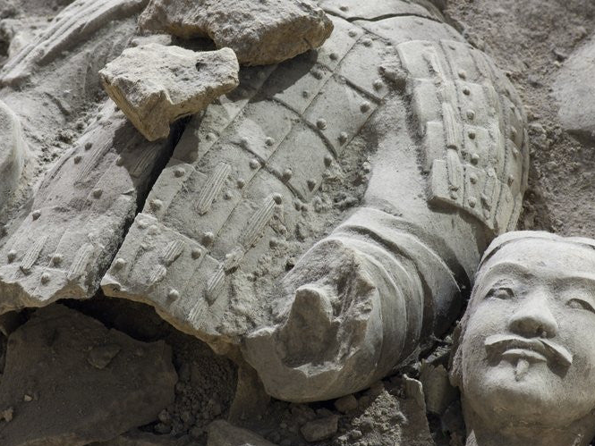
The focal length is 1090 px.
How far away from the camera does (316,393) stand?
10.4 feet

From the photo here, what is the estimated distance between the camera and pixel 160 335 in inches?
138

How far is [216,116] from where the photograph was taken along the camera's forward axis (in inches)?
136

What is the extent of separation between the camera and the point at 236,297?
324 centimetres

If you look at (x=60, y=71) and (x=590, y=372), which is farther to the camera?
(x=60, y=71)

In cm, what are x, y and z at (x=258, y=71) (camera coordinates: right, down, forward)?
(-13, -51, 364)

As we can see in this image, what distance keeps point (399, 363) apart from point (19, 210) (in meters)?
1.28

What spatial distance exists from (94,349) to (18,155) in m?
0.66

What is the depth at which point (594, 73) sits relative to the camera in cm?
435

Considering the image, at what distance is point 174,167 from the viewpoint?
10.8 ft

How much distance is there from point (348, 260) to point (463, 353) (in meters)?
0.45

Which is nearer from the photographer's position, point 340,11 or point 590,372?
point 590,372

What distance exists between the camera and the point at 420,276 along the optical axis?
3.38 m

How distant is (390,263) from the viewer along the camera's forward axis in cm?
329

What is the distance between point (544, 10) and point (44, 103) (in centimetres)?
215

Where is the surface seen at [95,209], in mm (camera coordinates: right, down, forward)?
(-606, -40, 3237)

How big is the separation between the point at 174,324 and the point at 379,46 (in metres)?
1.34

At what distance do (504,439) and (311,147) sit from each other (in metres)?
1.13

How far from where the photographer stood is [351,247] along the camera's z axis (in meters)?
3.20

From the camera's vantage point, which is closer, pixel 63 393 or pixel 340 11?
pixel 63 393

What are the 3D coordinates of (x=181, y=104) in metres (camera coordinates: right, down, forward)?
(-0.35, -0.36, 3.26)
